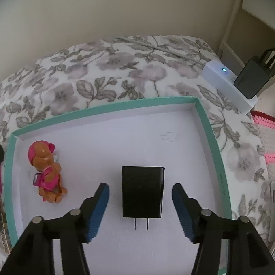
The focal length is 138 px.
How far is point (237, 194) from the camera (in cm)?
14.8
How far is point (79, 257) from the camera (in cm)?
4.2
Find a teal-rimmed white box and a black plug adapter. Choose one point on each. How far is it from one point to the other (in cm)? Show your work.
Teal-rimmed white box: at (215, 137), depth: about 14.1 cm
Black plug adapter: at (143, 192), depth: about 12.3 cm
Gap in the image plane: about 9.9 cm
Depth gap = 14.1 - 12.3 = 1.8 cm
Total distance = sqrt(gap in the image plane^2 + depth gap^2) = sqrt(9.9^2 + 1.8^2) = 10.1 cm
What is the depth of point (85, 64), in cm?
23.1
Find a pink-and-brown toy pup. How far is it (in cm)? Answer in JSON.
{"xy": [46, 173], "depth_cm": 13.1}
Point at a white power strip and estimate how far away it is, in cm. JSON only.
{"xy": [228, 88], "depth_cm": 18.4}
